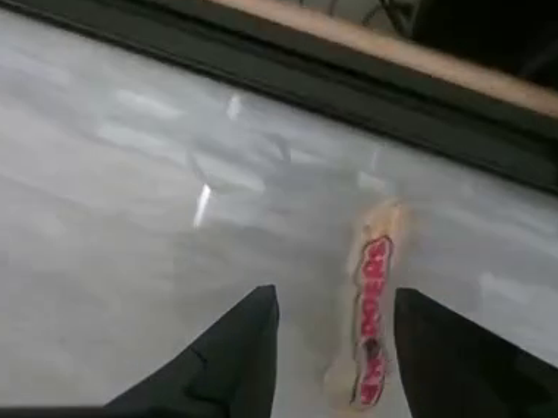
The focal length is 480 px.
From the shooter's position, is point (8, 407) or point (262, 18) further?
point (8, 407)

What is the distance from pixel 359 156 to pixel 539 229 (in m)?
0.069

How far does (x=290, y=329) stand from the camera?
0.174 metres

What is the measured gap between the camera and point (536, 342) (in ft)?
0.548

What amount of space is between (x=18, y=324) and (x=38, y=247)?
31mm

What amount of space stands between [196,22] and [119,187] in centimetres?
6.4

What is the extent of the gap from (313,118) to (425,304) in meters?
0.095

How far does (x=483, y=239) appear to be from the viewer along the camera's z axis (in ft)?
0.548

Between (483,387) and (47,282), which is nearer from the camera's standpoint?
(483,387)

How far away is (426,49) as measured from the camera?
0.523ft

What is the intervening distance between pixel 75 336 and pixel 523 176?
6.68 inches

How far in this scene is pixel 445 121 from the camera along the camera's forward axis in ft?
0.518

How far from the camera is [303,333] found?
0.569 feet

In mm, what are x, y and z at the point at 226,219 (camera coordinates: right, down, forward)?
(-19, 4, 175)

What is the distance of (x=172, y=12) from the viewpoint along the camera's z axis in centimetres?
16.5

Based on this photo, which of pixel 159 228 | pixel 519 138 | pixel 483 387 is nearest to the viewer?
pixel 483 387

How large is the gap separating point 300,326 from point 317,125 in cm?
7.3

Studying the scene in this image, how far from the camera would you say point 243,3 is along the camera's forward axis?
16.1 cm

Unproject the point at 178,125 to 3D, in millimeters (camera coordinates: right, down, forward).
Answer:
(-36, -30, 176)

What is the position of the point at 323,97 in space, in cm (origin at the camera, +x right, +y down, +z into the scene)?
(1.5, -3.8, 16.3)

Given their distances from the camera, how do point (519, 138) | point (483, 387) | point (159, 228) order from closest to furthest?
point (483, 387) → point (519, 138) → point (159, 228)

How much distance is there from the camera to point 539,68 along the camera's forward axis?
0.161m
